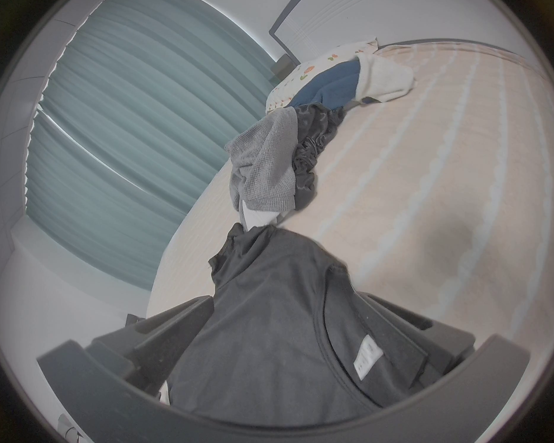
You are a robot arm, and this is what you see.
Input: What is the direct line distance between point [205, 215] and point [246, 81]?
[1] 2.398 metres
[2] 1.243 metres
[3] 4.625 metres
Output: [2] 1.243 metres
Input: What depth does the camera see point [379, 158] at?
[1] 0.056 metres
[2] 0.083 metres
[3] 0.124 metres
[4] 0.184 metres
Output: [4] 0.184 metres
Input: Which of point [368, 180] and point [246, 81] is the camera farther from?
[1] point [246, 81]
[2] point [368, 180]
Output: [1] point [246, 81]
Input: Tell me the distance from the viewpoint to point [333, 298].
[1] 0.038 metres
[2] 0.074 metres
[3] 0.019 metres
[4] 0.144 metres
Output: [4] 0.144 metres
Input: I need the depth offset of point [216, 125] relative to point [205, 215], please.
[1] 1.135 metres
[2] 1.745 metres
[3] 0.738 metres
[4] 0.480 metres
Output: [4] 0.480 metres
